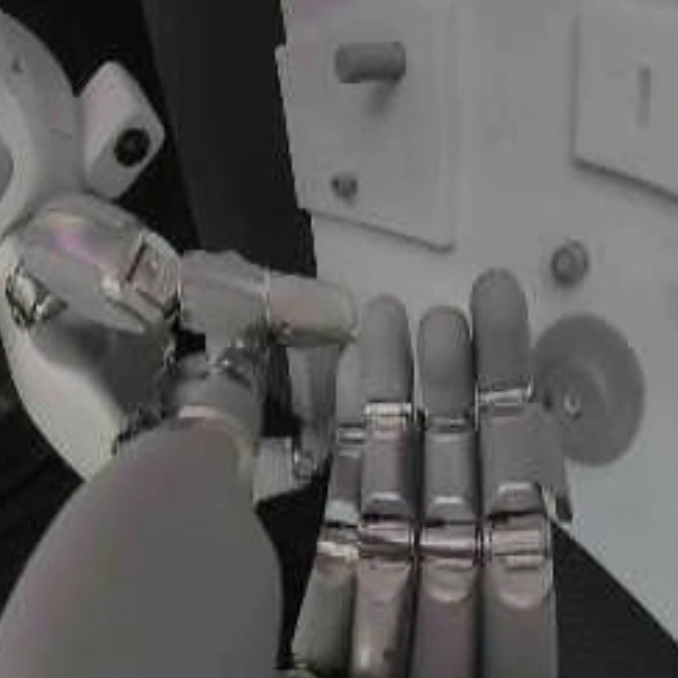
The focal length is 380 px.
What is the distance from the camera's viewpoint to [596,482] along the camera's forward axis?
0.185 metres

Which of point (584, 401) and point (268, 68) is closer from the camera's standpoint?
point (584, 401)

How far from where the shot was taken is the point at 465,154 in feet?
0.633

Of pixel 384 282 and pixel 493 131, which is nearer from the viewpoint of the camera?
pixel 493 131

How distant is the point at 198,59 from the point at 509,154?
1.269 ft

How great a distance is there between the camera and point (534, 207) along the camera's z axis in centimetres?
17.2

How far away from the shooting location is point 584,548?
202 millimetres

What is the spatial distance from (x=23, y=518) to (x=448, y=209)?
1.483 m

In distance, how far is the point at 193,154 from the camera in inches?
20.60

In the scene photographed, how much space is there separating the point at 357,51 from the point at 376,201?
8.7cm

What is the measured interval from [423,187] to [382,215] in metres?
0.039

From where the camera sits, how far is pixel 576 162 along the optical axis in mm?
148

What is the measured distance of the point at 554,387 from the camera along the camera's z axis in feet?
0.562

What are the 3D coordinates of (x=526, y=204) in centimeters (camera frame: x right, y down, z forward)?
(9.0, -5.5, 17.5)

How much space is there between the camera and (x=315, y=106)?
0.259 meters

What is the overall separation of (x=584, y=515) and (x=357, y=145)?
0.753 ft

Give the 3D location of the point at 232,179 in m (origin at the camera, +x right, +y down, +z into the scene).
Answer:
(-0.125, -0.162, 0.451)

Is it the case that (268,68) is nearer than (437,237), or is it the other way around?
(437,237)

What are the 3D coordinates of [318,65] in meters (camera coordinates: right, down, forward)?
(-0.009, -0.150, 0.242)

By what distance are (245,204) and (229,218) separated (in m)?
0.067

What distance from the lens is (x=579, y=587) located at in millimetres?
210
